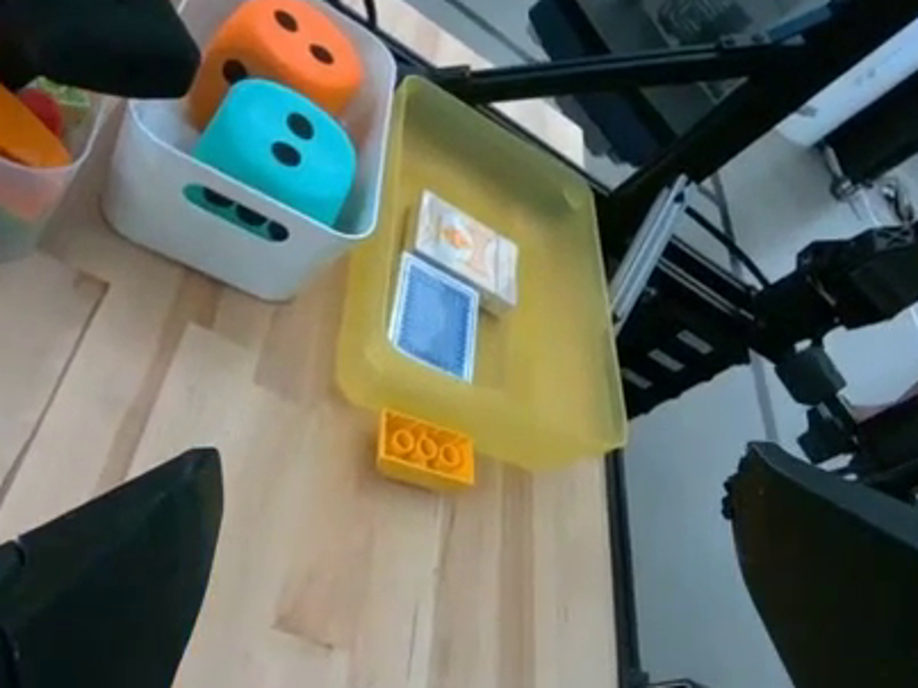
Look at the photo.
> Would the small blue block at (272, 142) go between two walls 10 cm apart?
Yes
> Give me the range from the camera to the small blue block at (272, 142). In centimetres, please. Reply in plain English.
Roughly 38.7 cm.
